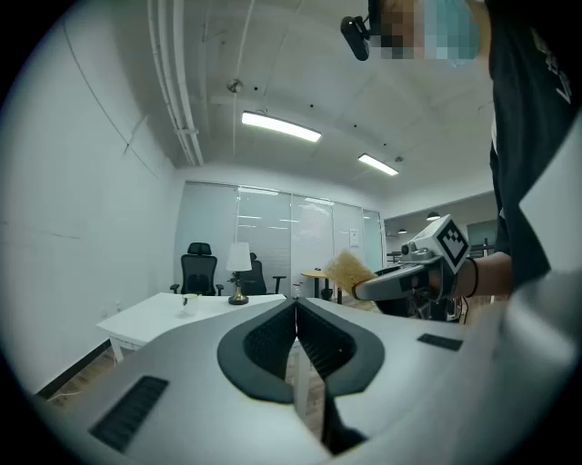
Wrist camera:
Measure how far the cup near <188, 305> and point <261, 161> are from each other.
Just about 10.0ft.
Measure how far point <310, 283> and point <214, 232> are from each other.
Just about 7.2ft.
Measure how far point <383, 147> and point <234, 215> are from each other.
Just about 13.4ft.
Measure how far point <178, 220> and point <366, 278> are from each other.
Just about 9.7ft.
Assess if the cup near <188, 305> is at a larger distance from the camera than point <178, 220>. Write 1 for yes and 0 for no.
0
